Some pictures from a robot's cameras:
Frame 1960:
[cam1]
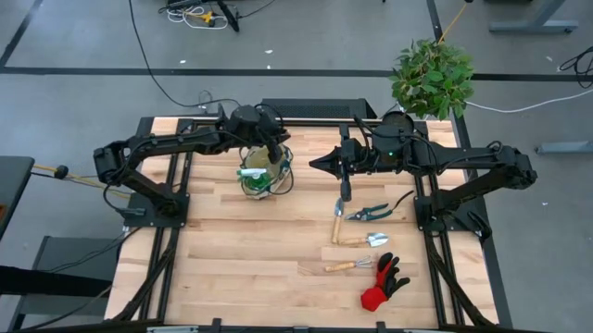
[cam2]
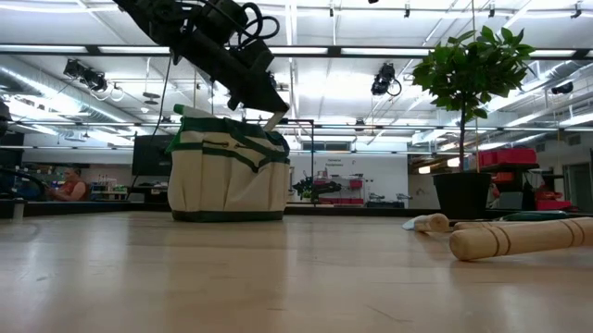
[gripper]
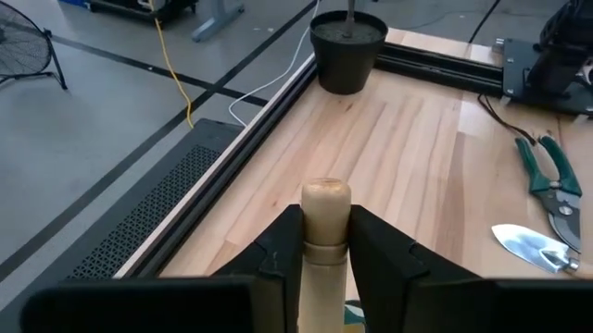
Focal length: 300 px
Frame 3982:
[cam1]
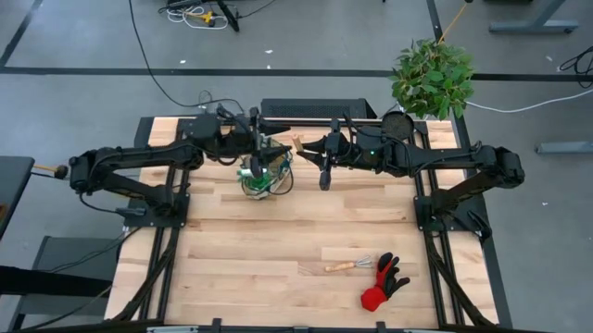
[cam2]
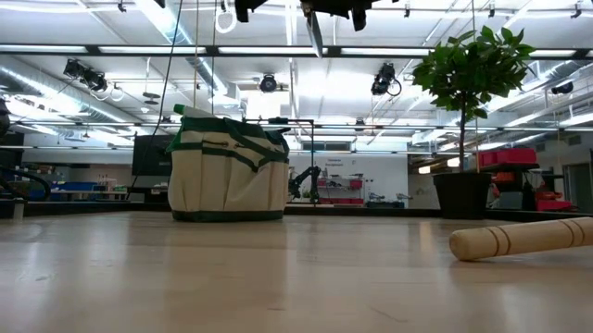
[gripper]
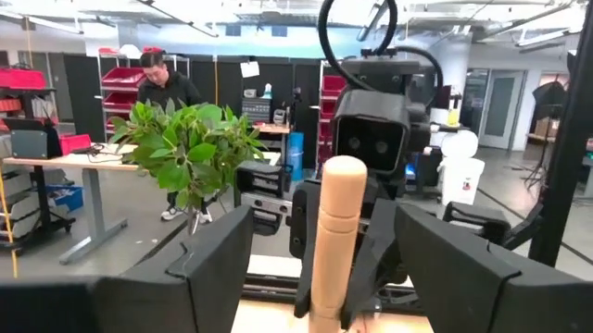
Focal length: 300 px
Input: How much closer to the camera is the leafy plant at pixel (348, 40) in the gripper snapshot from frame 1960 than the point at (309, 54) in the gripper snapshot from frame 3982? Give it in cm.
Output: 454.5 cm.
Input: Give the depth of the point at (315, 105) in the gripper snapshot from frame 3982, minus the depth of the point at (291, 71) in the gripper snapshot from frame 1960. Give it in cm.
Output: 252.9 cm.
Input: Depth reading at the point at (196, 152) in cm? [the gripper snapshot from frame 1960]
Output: 63.6 cm.
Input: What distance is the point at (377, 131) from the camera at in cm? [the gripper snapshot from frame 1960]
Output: 44.7 cm.
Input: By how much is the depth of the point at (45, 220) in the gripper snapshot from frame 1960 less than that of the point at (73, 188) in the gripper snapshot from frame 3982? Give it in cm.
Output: 176.3 cm.
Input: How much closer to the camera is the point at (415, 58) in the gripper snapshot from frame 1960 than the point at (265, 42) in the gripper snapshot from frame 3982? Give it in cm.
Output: 449.8 cm.
